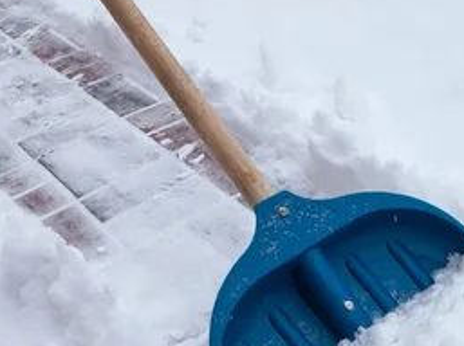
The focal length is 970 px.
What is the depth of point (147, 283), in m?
1.402
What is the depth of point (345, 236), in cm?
121.3
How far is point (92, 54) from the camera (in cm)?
187.6
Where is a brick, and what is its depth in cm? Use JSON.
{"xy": [120, 94], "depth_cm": 175.5}
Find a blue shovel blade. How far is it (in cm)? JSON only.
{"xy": [318, 289], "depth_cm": 117.2}
